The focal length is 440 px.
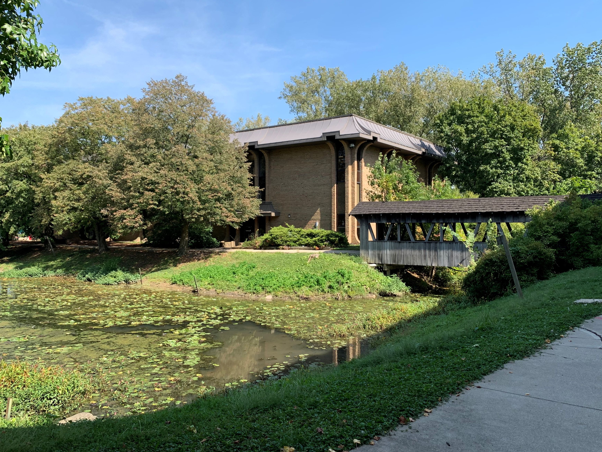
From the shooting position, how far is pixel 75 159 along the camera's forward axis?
33477mm

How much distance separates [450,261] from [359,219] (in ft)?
18.7

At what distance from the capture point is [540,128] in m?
35.9

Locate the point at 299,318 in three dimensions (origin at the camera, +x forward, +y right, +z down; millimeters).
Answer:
(17659, -74, 3694)

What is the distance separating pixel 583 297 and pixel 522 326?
12.2 feet

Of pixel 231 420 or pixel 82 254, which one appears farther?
pixel 82 254

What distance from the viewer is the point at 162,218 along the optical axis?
30.7 m

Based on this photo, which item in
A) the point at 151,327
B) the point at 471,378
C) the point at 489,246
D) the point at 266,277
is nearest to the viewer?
the point at 471,378

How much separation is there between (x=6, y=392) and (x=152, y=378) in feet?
9.75

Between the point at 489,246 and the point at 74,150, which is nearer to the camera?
the point at 489,246

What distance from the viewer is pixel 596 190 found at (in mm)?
33304

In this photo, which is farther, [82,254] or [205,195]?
[82,254]

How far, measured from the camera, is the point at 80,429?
18.7 ft

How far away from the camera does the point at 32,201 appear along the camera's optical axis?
37.3 m

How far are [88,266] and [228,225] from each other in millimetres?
11109

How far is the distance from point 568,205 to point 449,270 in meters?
8.20

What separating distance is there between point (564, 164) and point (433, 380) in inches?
1384

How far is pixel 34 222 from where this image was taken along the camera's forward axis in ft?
114

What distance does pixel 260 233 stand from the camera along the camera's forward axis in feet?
122

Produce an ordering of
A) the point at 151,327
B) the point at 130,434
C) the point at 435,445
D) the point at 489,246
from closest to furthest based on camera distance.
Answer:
the point at 435,445 → the point at 130,434 → the point at 151,327 → the point at 489,246

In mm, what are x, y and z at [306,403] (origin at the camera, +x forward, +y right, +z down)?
(5568, 70, 2223)

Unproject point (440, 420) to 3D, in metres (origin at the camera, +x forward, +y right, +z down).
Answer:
(4.73, 1.49, 2.07)

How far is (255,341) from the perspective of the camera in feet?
47.5
